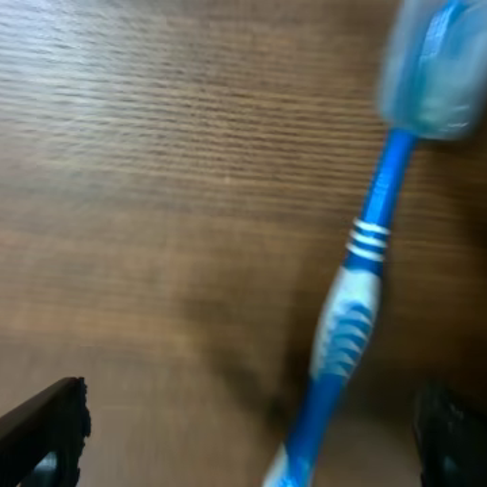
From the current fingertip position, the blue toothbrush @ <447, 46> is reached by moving 42 mm to the right, 69 mm up and 31 mm forward.
